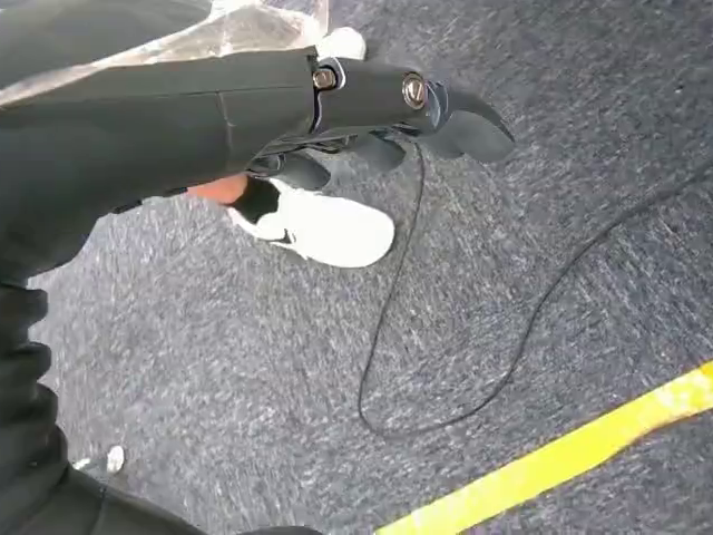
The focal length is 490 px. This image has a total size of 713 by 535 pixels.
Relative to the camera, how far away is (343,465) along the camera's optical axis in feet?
2.259

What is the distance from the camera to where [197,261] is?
0.997 meters

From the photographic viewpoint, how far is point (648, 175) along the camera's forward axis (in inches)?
23.47

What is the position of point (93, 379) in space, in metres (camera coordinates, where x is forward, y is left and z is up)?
(1.074, 0.583, -0.248)

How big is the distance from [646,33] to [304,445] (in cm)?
76.6

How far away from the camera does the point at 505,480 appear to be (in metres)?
0.571

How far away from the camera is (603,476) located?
522mm

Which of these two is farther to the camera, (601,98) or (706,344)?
(601,98)

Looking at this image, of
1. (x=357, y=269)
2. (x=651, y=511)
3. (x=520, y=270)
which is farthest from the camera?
(x=357, y=269)

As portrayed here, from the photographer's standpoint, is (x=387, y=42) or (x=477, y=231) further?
(x=387, y=42)

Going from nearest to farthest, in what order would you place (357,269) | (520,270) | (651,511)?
(651,511) < (520,270) < (357,269)

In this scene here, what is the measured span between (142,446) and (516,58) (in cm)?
95.7

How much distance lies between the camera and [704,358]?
0.509m

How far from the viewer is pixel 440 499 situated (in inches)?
23.71

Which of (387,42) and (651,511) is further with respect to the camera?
(387,42)

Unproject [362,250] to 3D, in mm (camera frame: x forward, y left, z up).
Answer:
(756, -10, 27)

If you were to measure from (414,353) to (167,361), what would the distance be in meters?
0.537

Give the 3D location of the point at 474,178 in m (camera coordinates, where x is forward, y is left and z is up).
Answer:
(0.719, -0.175, 0.132)

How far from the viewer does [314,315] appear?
2.609ft

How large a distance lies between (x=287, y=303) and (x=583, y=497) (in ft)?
1.700

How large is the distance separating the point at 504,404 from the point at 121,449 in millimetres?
763

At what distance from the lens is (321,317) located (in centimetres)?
78.8

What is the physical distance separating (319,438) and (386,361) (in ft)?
0.515
